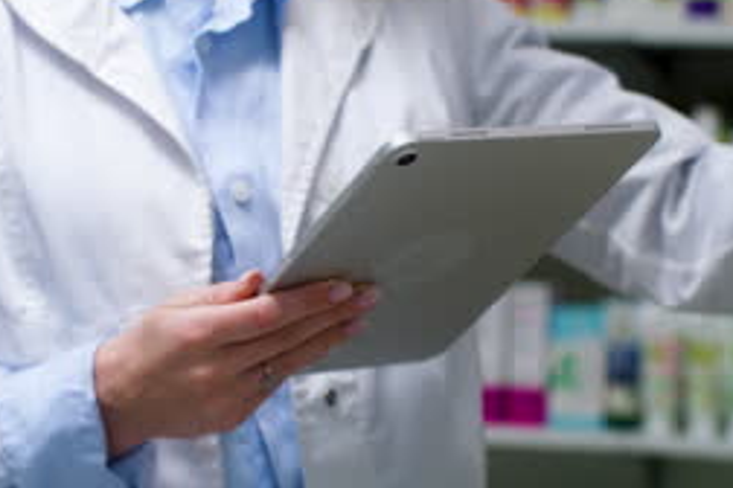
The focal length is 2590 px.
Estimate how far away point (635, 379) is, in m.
2.695
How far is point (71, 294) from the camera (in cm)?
159.8
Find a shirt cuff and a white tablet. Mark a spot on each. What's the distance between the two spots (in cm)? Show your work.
Shirt cuff: at (62, 440), depth ~ 153.6 cm
White tablet: at (455, 228), depth ~ 151.8 cm
Gap in the image plane ~ 26.4 cm
Depth gap = 153.6 - 151.8 = 1.8 cm
Distance = sqrt(gap in the image plane**2 + depth gap**2) = sqrt(26.4**2 + 1.8**2) = 26.5 cm
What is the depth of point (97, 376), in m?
1.540
